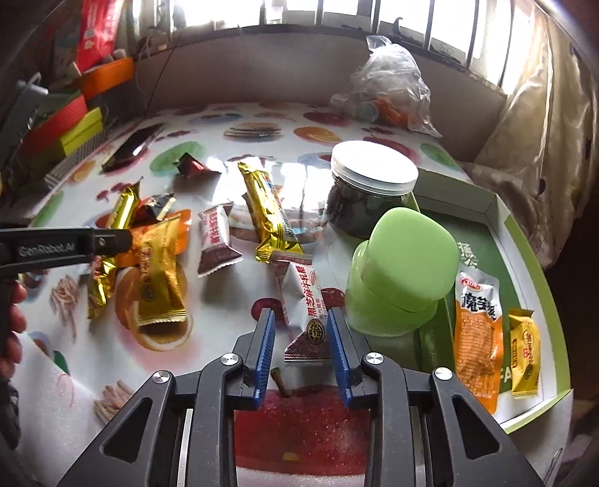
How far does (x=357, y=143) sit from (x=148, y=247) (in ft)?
0.597

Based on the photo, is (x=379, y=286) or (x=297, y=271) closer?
(x=379, y=286)

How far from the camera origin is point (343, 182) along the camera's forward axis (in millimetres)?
158

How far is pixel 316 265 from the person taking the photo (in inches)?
6.55

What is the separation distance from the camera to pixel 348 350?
0.083m

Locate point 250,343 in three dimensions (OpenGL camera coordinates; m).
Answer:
(-0.020, -0.037, -0.089)

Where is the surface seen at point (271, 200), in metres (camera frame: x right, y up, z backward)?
(-0.021, 0.042, -0.175)

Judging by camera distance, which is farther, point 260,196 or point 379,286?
point 260,196

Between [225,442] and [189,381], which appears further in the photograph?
[189,381]

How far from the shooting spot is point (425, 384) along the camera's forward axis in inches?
2.52

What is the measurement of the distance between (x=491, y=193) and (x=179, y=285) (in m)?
0.338

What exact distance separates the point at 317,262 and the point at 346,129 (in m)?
0.310

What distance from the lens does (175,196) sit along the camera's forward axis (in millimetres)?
201

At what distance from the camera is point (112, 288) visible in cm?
13.5

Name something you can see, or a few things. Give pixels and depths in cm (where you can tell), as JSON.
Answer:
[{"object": "nougat", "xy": [305, 306], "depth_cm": 11.4}, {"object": "green tray", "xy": [531, 262]}]

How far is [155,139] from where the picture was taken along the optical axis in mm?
324

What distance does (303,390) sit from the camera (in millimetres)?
112

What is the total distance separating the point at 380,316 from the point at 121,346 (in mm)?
165
